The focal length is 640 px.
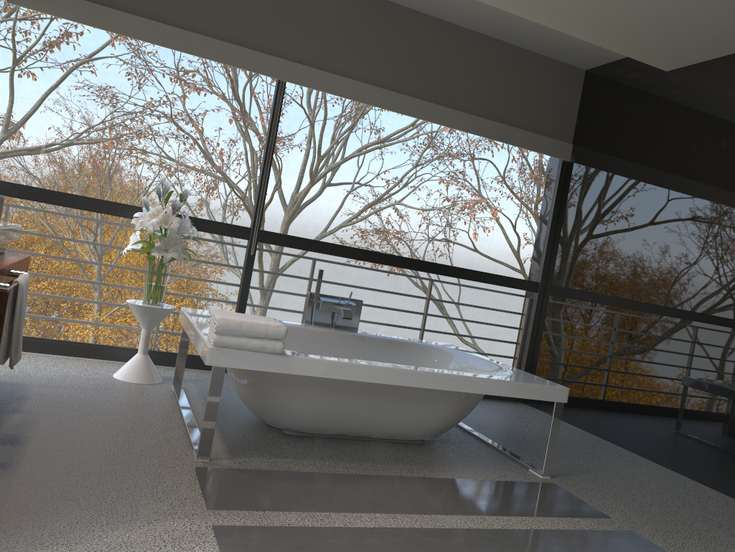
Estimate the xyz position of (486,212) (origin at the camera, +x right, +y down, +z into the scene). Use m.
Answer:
(1.39, -0.67, 7.44)

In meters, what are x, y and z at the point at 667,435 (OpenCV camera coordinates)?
(1.99, 1.10, 4.23)

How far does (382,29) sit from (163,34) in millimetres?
1631

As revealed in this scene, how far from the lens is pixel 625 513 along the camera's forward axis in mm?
3107

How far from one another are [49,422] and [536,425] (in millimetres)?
3369

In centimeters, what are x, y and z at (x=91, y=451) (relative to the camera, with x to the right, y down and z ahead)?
(-115, 76, 266)

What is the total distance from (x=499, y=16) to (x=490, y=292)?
341 centimetres

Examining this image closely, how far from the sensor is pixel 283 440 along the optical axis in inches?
130

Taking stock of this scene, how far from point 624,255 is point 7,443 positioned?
4.18m

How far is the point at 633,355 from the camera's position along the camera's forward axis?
4607 millimetres

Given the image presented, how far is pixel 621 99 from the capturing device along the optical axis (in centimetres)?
515

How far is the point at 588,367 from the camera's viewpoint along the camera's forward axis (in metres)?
5.00

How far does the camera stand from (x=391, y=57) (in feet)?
16.3

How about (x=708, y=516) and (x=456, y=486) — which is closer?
(x=456, y=486)

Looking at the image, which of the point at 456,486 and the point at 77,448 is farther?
the point at 456,486

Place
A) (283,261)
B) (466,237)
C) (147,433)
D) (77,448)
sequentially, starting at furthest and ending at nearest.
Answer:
(466,237) > (283,261) > (147,433) > (77,448)

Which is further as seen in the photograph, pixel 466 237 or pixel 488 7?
pixel 466 237

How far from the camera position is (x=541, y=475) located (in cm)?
345

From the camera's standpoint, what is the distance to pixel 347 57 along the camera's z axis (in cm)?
482

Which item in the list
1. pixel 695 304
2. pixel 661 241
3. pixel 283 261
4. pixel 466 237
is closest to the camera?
pixel 695 304

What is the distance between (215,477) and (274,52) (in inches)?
124

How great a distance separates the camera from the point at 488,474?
3337mm

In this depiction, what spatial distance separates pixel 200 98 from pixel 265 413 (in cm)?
408
